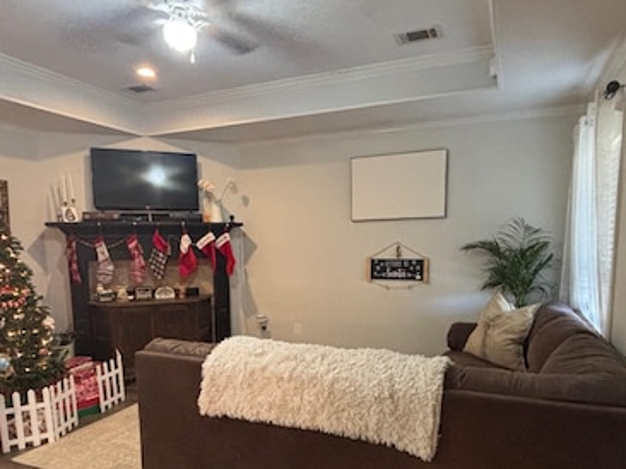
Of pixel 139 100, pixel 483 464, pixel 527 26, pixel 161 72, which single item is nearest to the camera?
pixel 483 464

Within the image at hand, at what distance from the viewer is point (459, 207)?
13.6ft

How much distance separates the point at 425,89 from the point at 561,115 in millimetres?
1316

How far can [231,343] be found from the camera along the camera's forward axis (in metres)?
2.01

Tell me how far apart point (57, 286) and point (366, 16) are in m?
3.76

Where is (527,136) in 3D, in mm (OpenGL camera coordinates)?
(1888, 820, -3978)

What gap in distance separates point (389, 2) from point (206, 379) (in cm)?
231

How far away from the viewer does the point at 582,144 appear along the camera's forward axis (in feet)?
10.5

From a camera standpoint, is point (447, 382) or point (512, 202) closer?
point (447, 382)

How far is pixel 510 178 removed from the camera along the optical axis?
4008mm

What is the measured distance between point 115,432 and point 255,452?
5.57ft

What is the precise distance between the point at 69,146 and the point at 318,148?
2.46m

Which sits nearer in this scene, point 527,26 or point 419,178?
point 527,26

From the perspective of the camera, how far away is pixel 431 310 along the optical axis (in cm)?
420

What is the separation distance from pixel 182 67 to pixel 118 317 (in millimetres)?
2338

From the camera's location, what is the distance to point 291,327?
483cm

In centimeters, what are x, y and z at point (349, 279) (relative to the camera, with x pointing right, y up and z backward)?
(39, -52, -456)

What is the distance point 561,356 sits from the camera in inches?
72.2

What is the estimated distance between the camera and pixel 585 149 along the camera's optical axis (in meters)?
3.11

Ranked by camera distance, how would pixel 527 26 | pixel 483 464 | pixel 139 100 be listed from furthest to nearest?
1. pixel 139 100
2. pixel 527 26
3. pixel 483 464

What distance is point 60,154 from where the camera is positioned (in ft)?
14.4

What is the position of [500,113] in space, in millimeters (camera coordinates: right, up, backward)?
(1645, 1011, -4003)

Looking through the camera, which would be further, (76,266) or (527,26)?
(76,266)
